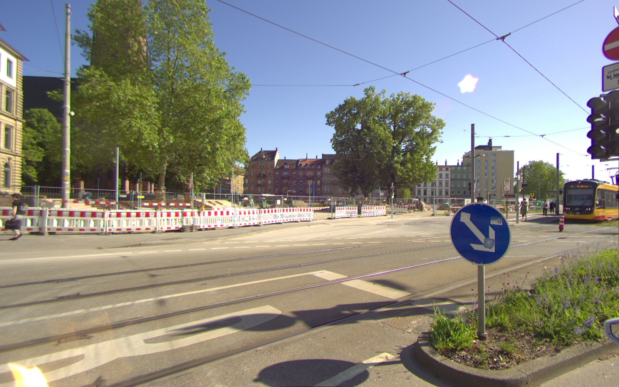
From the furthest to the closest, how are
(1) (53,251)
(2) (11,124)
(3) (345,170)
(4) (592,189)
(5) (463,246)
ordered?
(3) (345,170) → (2) (11,124) → (4) (592,189) → (1) (53,251) → (5) (463,246)

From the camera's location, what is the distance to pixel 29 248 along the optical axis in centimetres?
964

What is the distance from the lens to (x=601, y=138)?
5595 millimetres

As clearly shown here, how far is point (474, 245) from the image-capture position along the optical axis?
10.3 ft

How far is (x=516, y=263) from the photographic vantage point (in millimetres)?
7577

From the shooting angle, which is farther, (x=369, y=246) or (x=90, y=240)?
(x=90, y=240)

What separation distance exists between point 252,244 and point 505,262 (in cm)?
716

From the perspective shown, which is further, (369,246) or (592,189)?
(592,189)

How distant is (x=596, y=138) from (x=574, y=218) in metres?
26.3

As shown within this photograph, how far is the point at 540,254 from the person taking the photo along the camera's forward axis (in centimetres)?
895

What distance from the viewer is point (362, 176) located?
53744 millimetres

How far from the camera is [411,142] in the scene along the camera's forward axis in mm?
56043

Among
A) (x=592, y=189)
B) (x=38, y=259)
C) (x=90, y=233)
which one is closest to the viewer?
(x=38, y=259)

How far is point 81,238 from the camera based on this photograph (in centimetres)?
1163

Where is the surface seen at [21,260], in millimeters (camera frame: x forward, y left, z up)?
(7562, 6929, -1473)

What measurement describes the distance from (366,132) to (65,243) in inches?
1792

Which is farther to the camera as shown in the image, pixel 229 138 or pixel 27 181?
pixel 27 181

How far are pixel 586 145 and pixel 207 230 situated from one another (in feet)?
46.5

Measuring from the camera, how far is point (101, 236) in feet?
41.1

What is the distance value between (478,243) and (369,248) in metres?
6.53

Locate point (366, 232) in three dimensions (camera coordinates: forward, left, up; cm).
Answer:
(1490, -254, -162)

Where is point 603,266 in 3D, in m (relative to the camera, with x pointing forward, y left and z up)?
(5.83, -5.35, -1.24)

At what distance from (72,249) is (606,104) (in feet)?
42.9
